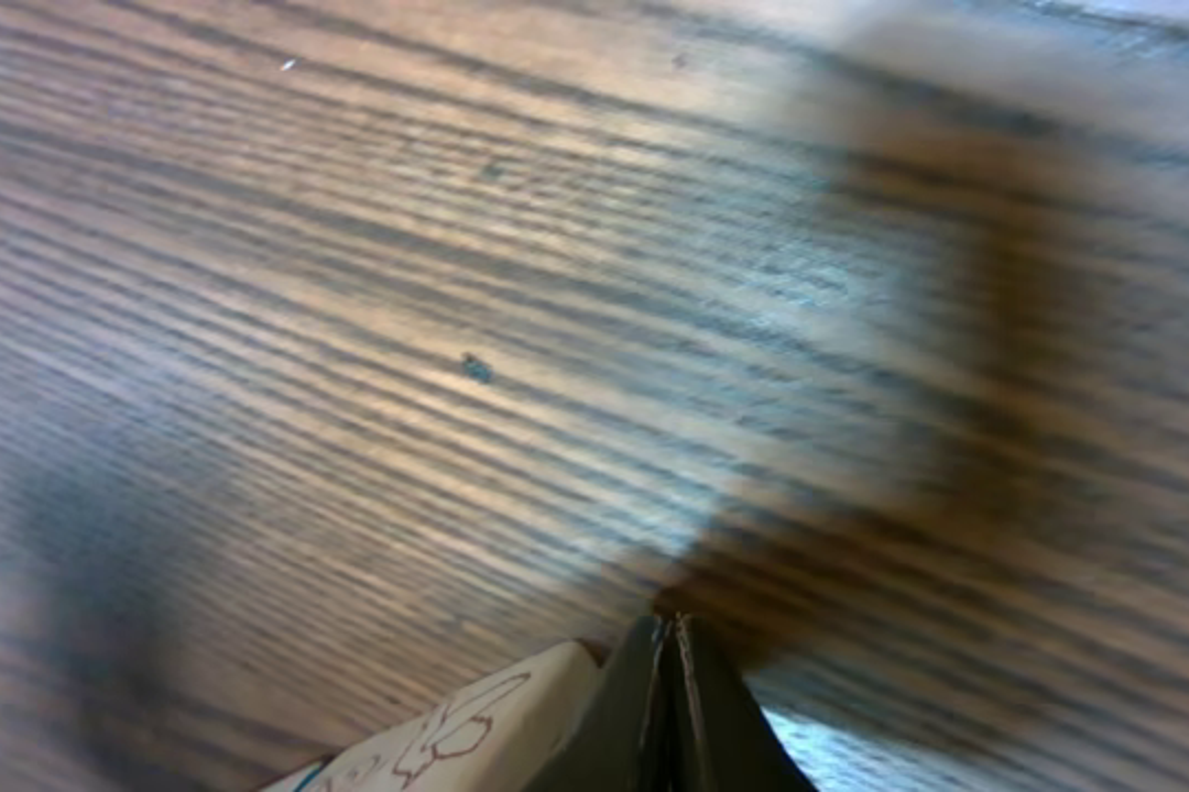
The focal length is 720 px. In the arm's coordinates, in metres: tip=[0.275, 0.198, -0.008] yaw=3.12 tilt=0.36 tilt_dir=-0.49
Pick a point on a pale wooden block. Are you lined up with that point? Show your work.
Pale wooden block: pixel (483, 740)
Spot straight below the gripper: (671, 639)
Offset right in the image ≈ -0.020 m
Offset up in the image ≈ -0.008 m
Image right, in the arm's axes = (cos(yaw), sin(yaw)) = (cos(3.12), sin(3.12)) = (-1.000, 0.022)
Image up, in the arm's axes = (-sin(yaw), cos(yaw)) = (-0.022, -1.000)
Move = offset right × image right + offset up × image up = -0.020 × (-1.000, 0.022) + (-0.008) × (-0.022, -1.000) = (0.020, 0.008) m
Target = tip + move = (0.275, 0.198) + (0.020, 0.008) = (0.295, 0.206) m
Length of the move = √(0.020² + 0.008²) = 0.022 m
Lined up (within 0.02 m)? 0.022 ≥ 0.02, so no
